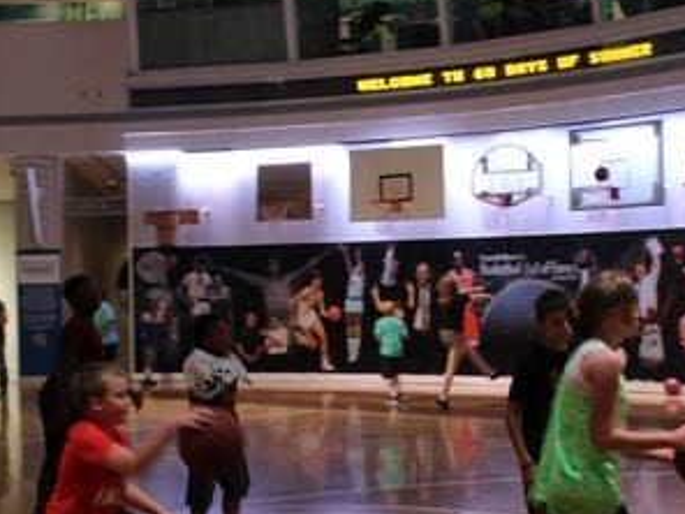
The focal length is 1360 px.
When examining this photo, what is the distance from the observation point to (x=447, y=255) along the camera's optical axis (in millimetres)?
22505

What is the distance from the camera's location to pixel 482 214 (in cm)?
2224

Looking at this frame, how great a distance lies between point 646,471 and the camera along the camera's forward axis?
12.0 meters

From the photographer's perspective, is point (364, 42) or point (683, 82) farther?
point (364, 42)

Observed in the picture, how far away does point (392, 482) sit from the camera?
11802mm

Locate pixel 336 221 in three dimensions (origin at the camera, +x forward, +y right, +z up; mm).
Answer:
(23630, -96, 616)

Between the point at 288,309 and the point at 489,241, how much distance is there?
412 centimetres

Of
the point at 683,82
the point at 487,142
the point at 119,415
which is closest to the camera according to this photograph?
the point at 119,415

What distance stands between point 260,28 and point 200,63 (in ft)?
4.11

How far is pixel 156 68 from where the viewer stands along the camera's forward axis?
2447 cm

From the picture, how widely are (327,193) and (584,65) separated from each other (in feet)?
18.0

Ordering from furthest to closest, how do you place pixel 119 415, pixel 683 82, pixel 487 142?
pixel 487 142, pixel 683 82, pixel 119 415

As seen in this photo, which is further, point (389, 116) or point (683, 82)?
point (389, 116)

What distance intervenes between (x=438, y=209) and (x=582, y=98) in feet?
10.9

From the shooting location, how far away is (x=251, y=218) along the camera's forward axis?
79.7 ft

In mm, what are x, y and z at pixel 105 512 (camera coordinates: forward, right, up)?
(5401, -947, -1023)

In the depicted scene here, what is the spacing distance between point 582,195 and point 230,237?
22.1 ft

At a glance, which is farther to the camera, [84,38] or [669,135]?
[84,38]

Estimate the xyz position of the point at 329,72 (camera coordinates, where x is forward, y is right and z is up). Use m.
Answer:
(23.17, -0.21, 3.11)

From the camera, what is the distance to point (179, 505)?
10.8 meters

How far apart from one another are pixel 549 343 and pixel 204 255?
18432 millimetres

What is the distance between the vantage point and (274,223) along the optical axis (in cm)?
2406

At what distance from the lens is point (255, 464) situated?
43.7ft
